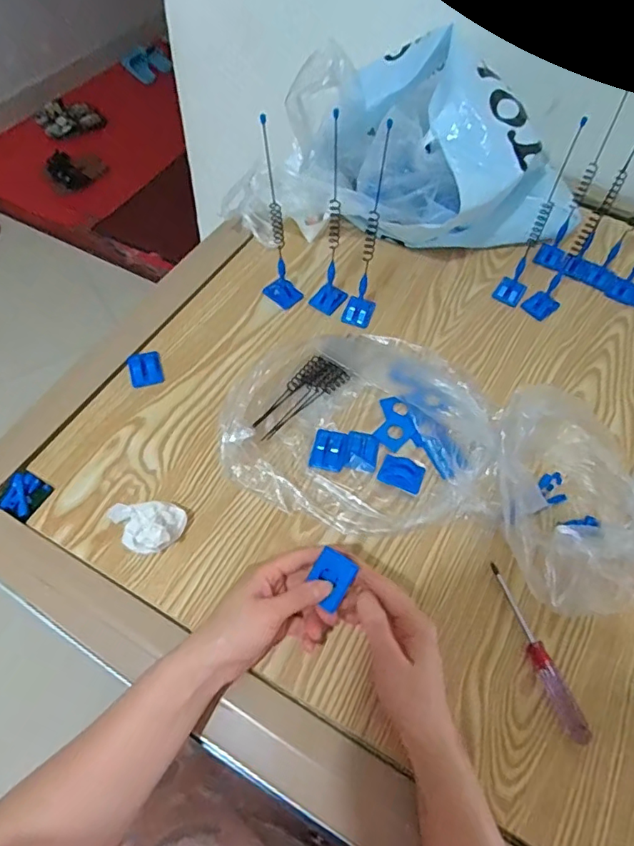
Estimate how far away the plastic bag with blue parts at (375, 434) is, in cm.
55.1
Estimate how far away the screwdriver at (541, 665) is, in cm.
45.4
